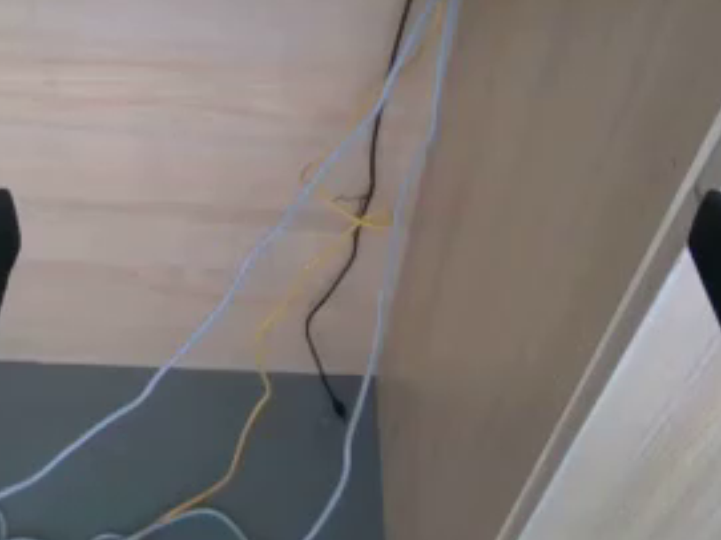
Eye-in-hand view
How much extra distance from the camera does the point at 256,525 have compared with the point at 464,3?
293 mm
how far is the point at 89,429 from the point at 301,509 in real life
302 mm
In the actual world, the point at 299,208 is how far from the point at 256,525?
403 mm
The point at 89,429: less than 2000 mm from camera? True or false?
true
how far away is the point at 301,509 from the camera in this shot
1145 mm
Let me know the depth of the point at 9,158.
981 mm
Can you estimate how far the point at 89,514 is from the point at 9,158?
453 mm
